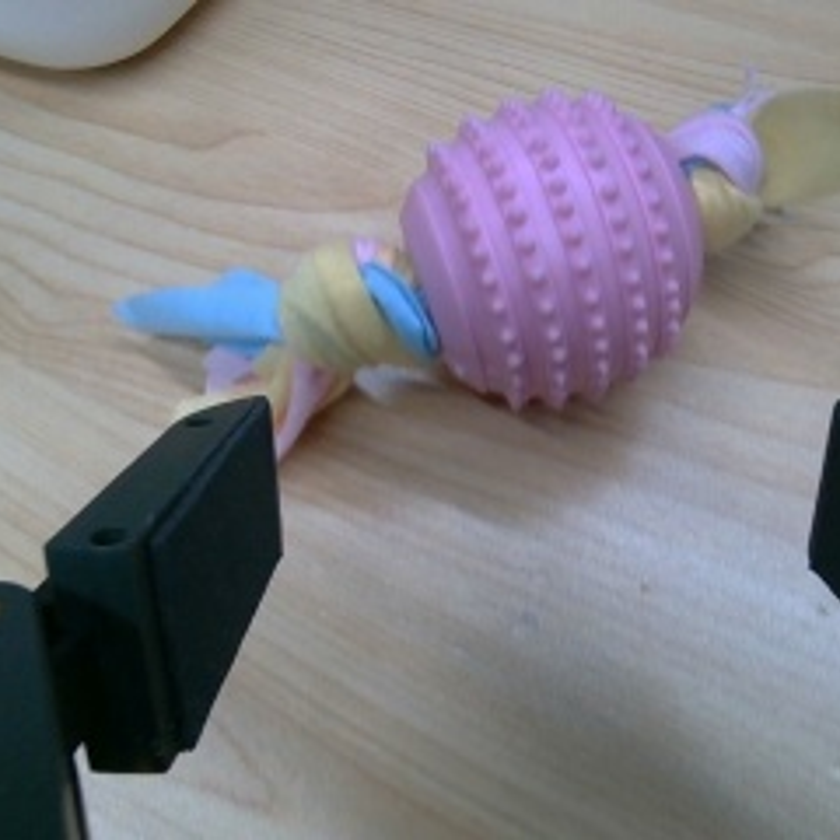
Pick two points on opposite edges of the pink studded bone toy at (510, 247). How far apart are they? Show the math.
Actual size ≈ 5.1 cm
Edges: (455, 142), (589, 396)
Size in pixels = √((589 − 455)² + (396 − 142)²) = 287 px
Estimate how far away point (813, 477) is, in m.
0.155
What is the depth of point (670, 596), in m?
0.144
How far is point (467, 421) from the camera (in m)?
0.162
